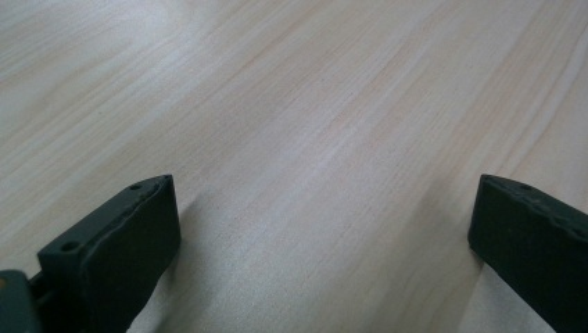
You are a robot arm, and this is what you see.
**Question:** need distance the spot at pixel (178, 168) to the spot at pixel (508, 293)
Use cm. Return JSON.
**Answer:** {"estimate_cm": 11.8}

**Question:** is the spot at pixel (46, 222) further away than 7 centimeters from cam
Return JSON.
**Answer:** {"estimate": true}

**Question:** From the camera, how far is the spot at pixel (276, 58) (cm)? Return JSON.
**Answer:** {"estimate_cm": 13.7}

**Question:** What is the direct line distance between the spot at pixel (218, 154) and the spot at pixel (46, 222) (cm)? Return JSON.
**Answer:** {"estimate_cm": 6.2}

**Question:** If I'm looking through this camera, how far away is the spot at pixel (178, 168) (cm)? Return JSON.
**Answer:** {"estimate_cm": 11.2}

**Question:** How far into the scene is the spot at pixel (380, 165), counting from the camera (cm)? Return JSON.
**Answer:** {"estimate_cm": 11.2}

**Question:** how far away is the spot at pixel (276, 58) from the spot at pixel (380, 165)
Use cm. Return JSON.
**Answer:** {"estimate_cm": 6.8}

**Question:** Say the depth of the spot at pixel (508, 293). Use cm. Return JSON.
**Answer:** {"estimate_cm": 9.2}

